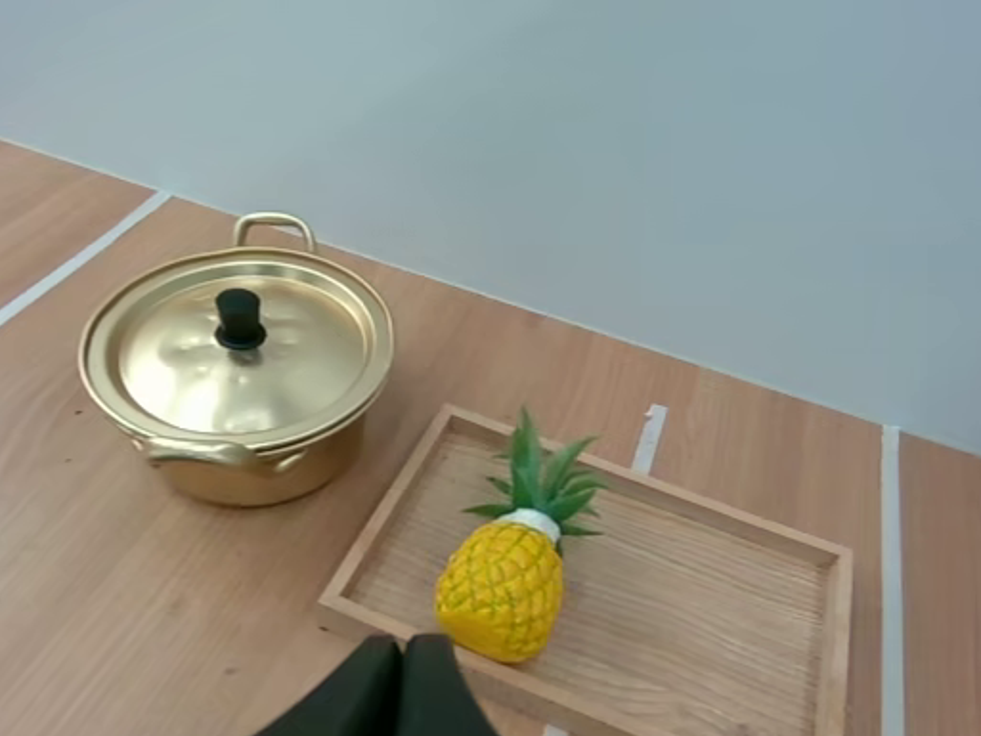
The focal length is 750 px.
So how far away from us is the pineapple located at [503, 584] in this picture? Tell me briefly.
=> About 34.1 cm.
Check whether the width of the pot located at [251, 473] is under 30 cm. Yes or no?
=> Yes.
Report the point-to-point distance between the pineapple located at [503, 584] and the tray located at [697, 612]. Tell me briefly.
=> I'd say 13.0 cm.
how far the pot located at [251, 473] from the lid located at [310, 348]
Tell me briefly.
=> Straight line: 8.5 cm.
